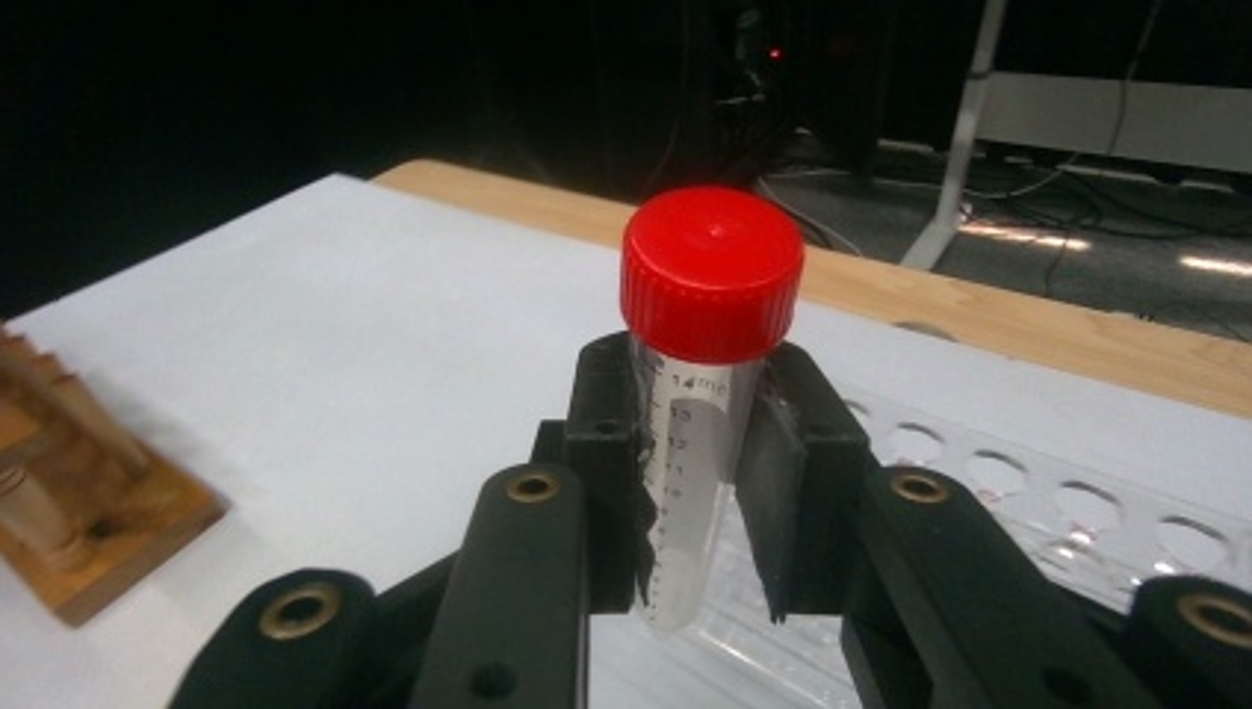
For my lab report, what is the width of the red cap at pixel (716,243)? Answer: ~1.6 cm
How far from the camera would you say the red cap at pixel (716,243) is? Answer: ~6.0 cm
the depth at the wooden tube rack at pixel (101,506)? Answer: ~29.0 cm
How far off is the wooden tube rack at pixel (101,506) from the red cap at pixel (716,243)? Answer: ~34.6 cm
